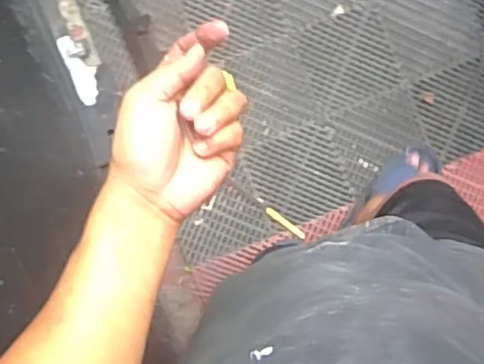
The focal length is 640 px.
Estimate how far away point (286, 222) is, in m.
1.439
